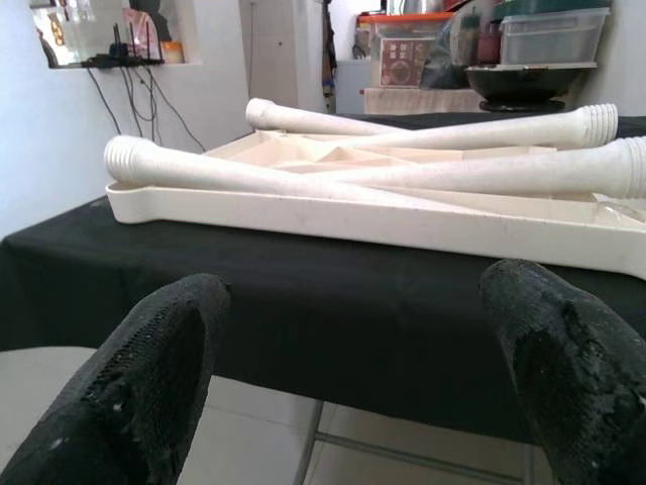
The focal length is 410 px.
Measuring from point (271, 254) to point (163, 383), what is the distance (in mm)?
281

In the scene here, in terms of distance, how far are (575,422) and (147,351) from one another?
0.227 feet

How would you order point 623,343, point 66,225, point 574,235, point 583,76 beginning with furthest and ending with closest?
point 583,76 → point 66,225 → point 574,235 → point 623,343

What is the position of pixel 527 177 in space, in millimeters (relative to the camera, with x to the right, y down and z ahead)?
(174, -50, 349)

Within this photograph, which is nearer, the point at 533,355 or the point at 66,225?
the point at 533,355

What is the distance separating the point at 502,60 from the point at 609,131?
0.922m

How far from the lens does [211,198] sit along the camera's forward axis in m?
0.395

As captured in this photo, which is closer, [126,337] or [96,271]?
[126,337]

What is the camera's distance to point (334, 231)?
0.361 metres

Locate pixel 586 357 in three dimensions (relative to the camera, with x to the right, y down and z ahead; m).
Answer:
(0.041, 0.019, 0.064)

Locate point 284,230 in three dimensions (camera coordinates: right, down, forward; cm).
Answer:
(-3.6, -0.5, 38.3)

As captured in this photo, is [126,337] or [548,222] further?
[548,222]

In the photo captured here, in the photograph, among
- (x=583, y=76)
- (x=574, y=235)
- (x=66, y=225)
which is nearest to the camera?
(x=574, y=235)

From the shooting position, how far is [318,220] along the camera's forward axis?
36.4cm

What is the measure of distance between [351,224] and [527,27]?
120.6 centimetres

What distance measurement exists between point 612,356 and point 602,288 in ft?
0.822

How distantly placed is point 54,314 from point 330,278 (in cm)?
28.4

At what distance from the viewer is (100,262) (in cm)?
36.0

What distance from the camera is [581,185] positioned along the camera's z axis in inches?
13.13

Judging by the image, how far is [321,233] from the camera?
368 millimetres

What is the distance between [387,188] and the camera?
38.2 centimetres

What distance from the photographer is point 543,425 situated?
73mm

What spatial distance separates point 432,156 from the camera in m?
0.533
